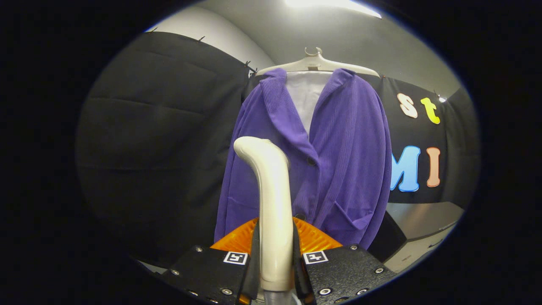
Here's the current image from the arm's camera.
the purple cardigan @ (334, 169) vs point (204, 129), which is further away Point (204, 129).
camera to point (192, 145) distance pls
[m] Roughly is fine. 0.69 metres.
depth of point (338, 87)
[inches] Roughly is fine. 9 inches.
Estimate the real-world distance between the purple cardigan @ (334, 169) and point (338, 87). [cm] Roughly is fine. 20 centimetres.
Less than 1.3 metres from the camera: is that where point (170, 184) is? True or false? True.
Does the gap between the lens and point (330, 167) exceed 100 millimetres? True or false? True.
